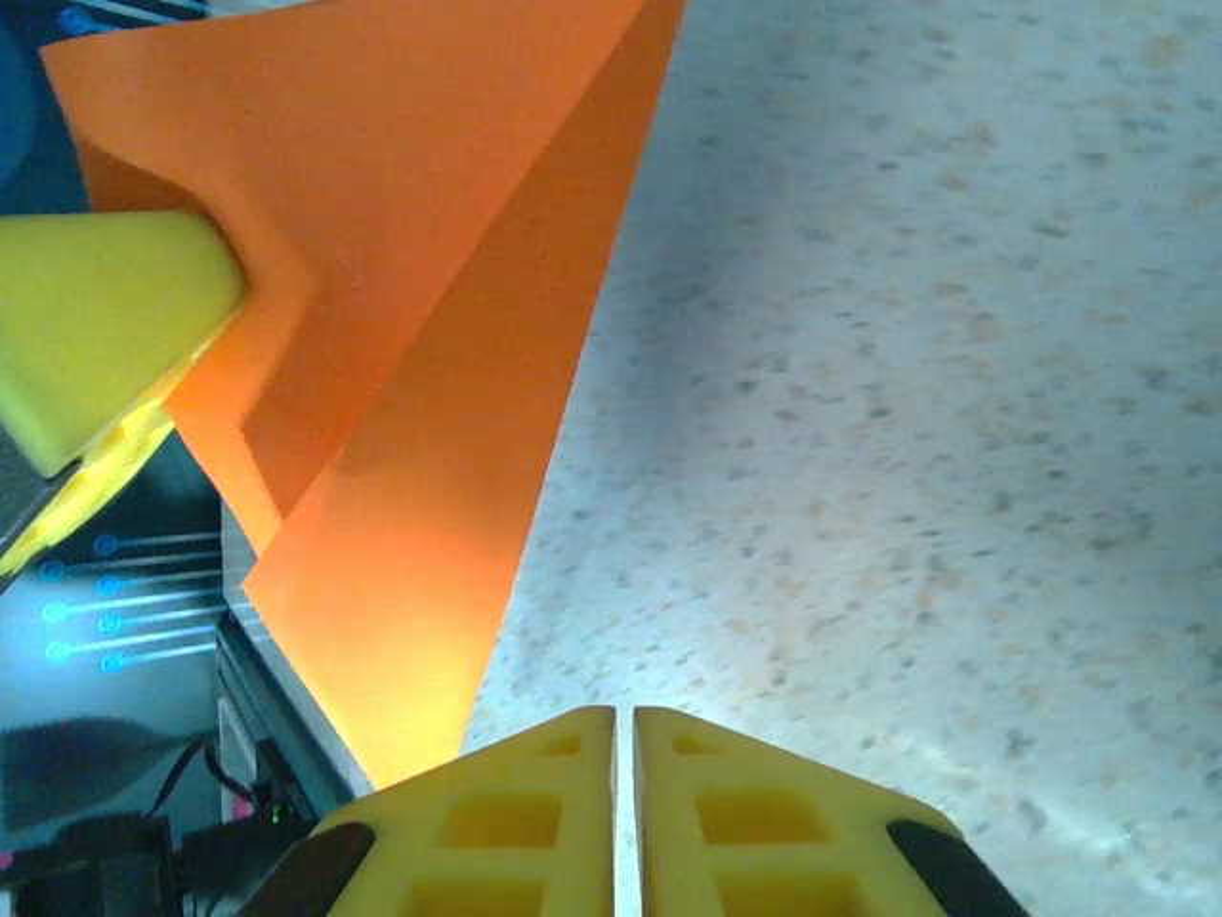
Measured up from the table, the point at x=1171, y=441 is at 0 millimeters.
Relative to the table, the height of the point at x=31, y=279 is 120 millimeters.
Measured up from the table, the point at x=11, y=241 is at 121 millimeters.
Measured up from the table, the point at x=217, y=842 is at 52 millimeters.
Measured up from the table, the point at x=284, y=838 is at 17 millimeters.
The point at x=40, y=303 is 119 millimeters above the table.
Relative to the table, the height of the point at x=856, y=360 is 0 millimeters.
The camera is 118 millimeters above the table.
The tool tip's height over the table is 63 millimeters.
